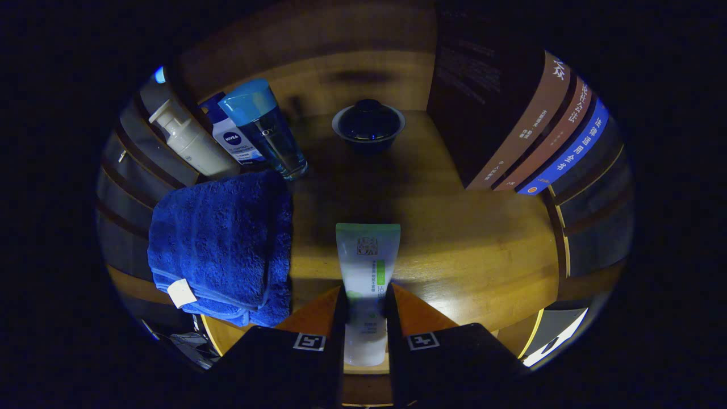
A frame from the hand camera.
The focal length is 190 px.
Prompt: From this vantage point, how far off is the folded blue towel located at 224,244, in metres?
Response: 0.113 m.

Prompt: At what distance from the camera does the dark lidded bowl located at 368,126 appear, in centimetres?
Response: 16.0 cm.

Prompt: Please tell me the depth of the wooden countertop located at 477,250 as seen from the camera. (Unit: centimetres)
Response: 16.0 cm.

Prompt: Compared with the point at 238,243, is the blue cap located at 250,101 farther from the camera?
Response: No.

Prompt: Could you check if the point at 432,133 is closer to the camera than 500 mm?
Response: Yes.

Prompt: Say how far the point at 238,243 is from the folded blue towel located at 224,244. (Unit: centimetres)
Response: 1.5 cm.

